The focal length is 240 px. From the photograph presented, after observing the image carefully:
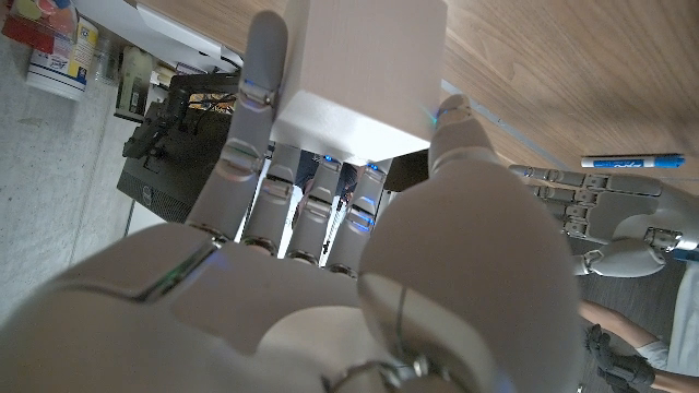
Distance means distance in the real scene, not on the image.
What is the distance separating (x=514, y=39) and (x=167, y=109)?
0.74 meters

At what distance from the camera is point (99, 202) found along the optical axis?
1.30 metres

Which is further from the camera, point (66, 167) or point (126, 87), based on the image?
point (66, 167)

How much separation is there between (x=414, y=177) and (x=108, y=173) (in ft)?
5.27

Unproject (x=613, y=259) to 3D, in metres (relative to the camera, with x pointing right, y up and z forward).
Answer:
(0.332, -0.065, 0.300)

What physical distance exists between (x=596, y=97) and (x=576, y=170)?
33.2 centimetres

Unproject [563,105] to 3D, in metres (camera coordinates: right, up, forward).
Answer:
(0.308, 0.127, 0.342)

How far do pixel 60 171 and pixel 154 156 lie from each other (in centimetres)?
42.0

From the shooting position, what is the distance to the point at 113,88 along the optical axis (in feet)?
3.77

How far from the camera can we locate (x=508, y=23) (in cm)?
24.1

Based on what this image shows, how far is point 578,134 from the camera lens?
40.7 centimetres

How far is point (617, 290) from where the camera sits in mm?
1401

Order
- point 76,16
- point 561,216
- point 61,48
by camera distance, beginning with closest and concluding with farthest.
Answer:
1. point 561,216
2. point 76,16
3. point 61,48

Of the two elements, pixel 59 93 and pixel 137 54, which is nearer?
pixel 59 93

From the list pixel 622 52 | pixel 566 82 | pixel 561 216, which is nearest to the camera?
pixel 622 52

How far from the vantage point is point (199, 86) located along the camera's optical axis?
1.952ft

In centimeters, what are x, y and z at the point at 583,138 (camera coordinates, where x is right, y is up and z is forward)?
(40.8, 10.1, 41.3)

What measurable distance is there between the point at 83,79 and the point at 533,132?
1.16 m

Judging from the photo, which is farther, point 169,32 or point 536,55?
point 169,32

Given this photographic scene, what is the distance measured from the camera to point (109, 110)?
1167 millimetres

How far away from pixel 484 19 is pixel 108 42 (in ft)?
3.66

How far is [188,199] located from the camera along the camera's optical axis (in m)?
0.73

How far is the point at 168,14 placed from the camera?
41.3 centimetres
